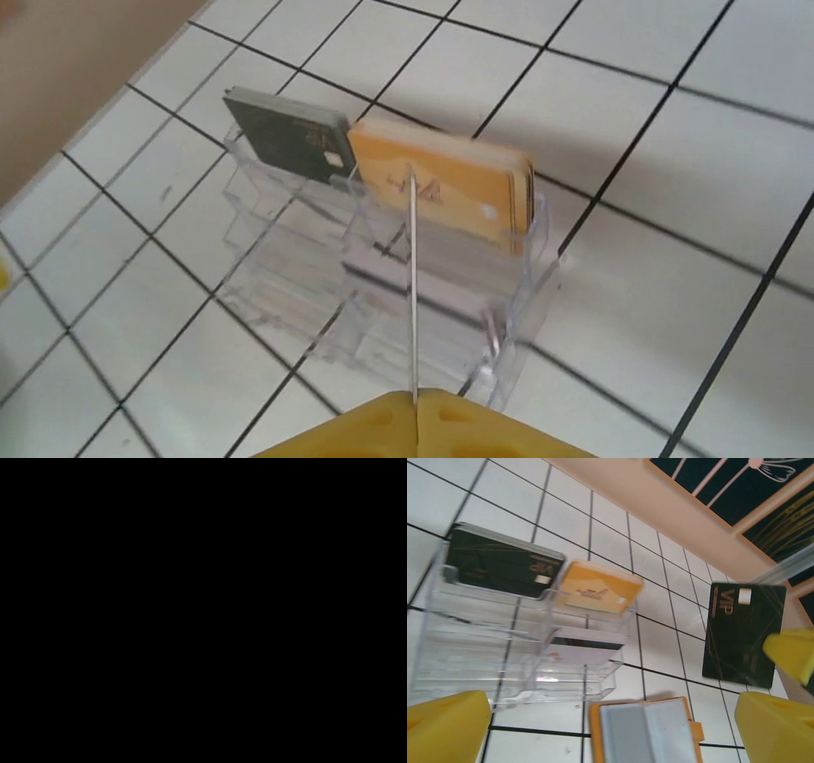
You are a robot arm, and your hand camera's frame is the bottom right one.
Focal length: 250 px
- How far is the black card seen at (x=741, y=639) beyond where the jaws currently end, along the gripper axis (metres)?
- 0.102 metres.
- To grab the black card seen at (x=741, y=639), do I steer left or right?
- Right.
